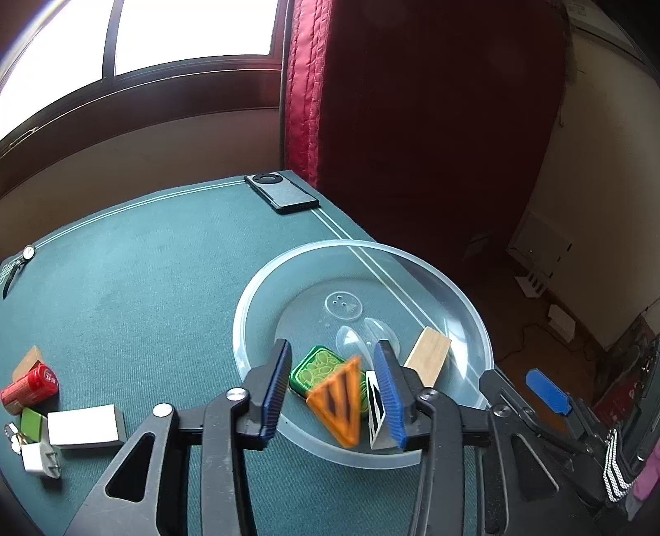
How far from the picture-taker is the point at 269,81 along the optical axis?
0.479 meters

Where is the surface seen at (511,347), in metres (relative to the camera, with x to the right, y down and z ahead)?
(0.991, 0.374, 1.100)

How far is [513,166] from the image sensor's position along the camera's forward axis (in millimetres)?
860

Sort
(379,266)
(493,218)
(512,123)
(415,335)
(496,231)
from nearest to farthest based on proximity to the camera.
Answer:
1. (415,335)
2. (379,266)
3. (512,123)
4. (493,218)
5. (496,231)

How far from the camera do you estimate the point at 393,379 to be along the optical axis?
86 mm

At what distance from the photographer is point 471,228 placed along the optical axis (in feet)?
3.017

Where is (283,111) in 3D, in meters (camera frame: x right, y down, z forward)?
(-0.108, -0.381, 0.479)

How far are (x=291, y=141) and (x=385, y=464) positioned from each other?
1.888 feet

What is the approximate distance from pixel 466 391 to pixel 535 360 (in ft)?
4.592

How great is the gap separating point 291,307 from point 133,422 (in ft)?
0.591

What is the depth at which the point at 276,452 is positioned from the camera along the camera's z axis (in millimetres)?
144

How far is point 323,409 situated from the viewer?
13.1 centimetres

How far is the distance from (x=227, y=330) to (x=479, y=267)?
145.8 cm

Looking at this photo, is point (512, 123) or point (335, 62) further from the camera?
point (512, 123)

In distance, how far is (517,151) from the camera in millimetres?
799

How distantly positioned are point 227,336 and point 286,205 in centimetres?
23.3

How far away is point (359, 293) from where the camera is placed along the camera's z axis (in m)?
0.269

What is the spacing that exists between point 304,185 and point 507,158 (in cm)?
90.7

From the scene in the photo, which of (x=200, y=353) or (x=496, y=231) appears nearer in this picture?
(x=200, y=353)

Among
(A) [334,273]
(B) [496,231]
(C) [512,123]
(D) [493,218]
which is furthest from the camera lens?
(B) [496,231]

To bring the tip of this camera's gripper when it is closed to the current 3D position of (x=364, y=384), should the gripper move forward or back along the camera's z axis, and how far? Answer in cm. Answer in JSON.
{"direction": "forward", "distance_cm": 3.5}

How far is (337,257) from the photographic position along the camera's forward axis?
0.281m

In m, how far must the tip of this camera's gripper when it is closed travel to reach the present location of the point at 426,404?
0.067

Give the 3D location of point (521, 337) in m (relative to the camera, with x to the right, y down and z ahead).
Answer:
(1.122, 0.339, 1.163)

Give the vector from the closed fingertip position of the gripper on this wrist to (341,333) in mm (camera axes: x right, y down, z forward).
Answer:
(10, 14, 95)

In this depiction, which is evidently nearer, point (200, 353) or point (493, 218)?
point (200, 353)

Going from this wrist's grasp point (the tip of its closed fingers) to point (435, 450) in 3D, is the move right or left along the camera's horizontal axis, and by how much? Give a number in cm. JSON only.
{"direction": "right", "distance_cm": 2.7}
